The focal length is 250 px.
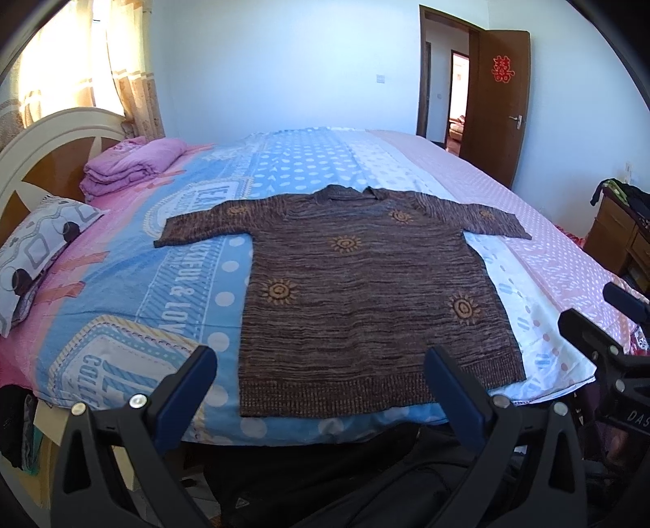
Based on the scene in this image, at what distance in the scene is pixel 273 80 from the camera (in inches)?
68.71

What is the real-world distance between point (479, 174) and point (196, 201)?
1.064 meters

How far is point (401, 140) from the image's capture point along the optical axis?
3.846 ft

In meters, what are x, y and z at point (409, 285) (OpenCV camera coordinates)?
(0.137, 0.012, 0.353)

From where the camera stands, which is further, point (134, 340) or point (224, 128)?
point (224, 128)

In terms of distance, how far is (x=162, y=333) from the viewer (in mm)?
297

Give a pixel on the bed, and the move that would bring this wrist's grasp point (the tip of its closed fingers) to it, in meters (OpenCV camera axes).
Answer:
(122, 293), offset (-0.352, -0.007, 0.216)

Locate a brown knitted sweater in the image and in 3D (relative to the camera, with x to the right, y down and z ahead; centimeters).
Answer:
[365,293], at (6.8, 2.2, 34.4)

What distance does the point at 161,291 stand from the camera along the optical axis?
35.6 centimetres

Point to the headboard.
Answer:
[48, 162]

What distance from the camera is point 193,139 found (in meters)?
1.986

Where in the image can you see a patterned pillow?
(36, 247)

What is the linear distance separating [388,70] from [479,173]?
181.8 centimetres

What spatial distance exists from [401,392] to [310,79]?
2.502 meters

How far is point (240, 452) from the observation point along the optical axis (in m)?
0.232

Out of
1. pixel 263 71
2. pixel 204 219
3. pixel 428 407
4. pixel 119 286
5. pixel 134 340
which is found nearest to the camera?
pixel 428 407

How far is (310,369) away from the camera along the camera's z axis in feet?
0.899

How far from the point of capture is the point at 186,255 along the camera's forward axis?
428 mm

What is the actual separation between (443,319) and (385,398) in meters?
0.139

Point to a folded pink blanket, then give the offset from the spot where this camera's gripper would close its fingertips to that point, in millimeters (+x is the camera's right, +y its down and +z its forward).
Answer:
(129, 166), offset (-848, -537, 671)

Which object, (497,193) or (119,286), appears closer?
(119,286)

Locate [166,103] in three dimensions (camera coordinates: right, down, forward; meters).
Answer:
(-1.381, -1.590, 1.544)
